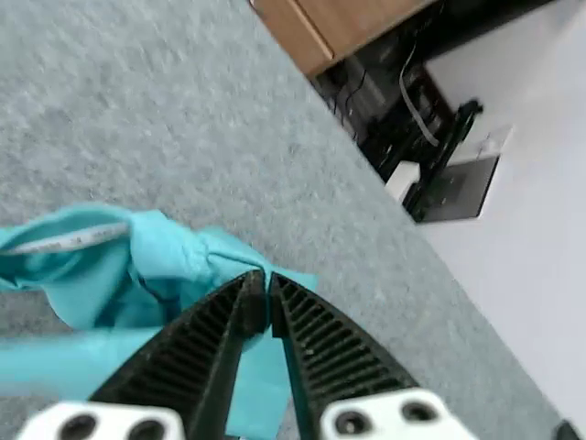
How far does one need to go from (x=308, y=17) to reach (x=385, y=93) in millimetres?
597

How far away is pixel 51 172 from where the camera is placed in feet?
0.976

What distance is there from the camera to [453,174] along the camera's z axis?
4.018 feet

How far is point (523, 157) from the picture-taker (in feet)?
3.471

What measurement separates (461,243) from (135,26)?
91.9 cm

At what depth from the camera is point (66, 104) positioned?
1.021 feet

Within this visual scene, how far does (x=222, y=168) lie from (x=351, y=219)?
0.152m

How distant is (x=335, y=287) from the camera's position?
1.365 feet

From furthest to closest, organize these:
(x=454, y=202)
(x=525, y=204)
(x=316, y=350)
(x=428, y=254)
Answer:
(x=454, y=202) > (x=525, y=204) > (x=428, y=254) > (x=316, y=350)

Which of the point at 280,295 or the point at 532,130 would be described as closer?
the point at 280,295

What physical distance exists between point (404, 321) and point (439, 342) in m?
0.063

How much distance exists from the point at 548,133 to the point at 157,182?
41.53 inches

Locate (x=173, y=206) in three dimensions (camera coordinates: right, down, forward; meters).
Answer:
(-0.089, -0.007, 0.342)

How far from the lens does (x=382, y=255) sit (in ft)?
1.504

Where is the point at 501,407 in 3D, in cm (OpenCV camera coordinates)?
(27.7, 24.3, 52.8)

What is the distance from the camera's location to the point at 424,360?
465 mm

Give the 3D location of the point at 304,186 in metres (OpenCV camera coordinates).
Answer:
(0.022, -0.029, 0.418)

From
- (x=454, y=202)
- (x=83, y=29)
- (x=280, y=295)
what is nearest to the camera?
(x=280, y=295)

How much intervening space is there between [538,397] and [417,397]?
63.8cm

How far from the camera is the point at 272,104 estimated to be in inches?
16.34

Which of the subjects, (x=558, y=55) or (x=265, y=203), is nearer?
(x=265, y=203)

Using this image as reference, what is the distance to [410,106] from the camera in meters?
1.438

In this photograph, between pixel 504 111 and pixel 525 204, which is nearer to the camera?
pixel 525 204
